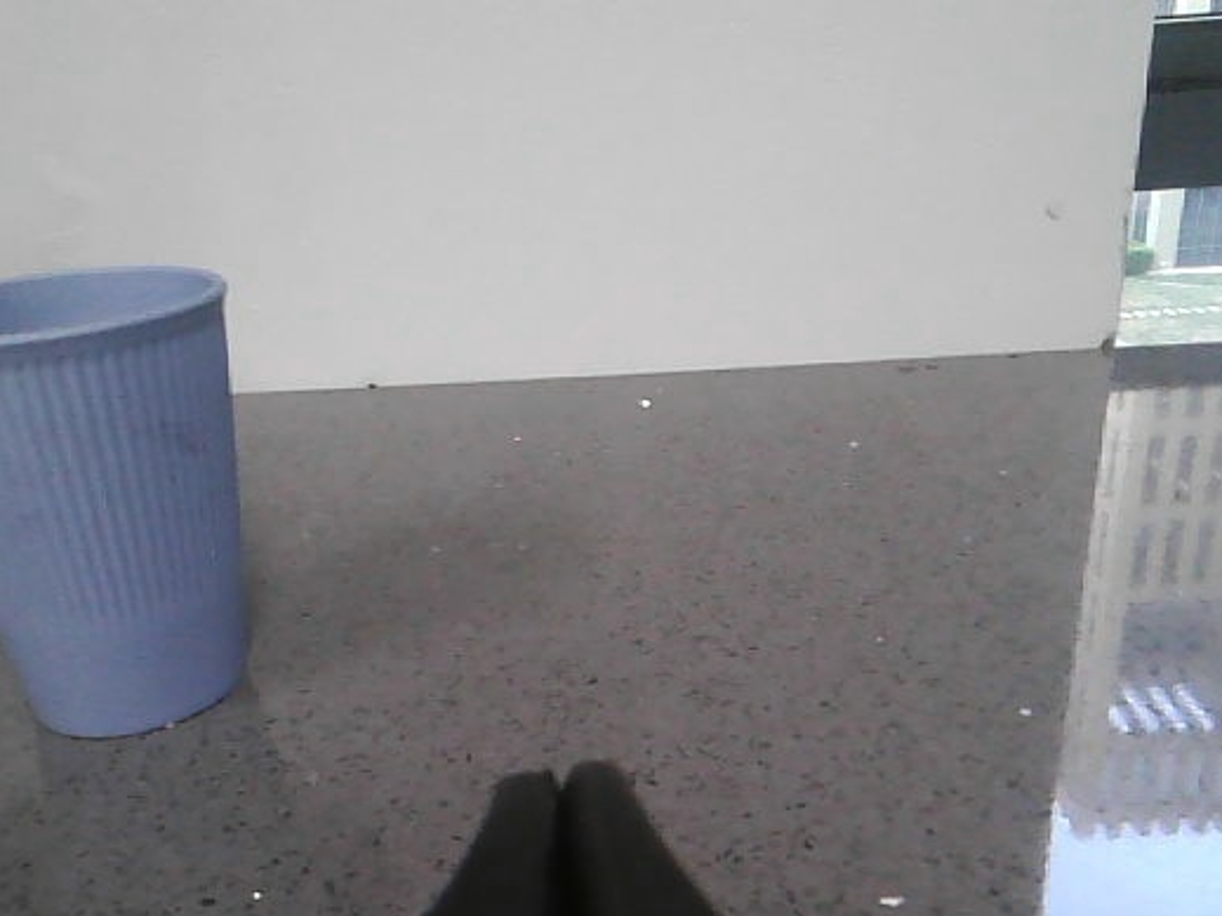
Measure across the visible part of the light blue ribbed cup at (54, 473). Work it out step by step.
Physical span ≈ 12.3 cm
Opposite edges: (39, 276), (76, 736)
Span in pixels = √((76 − 39)² + (736 − 276)²) = 461 px
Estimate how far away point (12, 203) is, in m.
0.56
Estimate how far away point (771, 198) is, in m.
0.54
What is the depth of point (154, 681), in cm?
29.3
